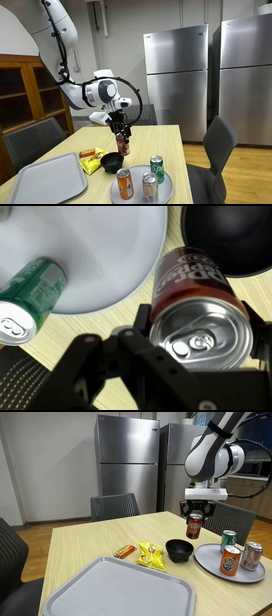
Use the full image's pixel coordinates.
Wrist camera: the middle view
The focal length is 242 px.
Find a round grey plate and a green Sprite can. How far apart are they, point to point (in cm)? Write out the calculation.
Round grey plate: at (105, 239), depth ≈ 29.9 cm
Green Sprite can: at (29, 295), depth ≈ 24.3 cm
Gap in the image plane ≈ 9.5 cm
Depth gap = 29.9 - 24.3 = 5.6 cm
Straight-line distance = √(gap in the image plane² + depth gap²) = √(9.5² + 5.6²) = 11.0 cm
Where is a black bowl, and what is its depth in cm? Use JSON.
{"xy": [247, 222], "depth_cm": 27.5}
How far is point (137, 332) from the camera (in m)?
0.122
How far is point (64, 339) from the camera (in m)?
0.382
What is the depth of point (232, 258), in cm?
27.4
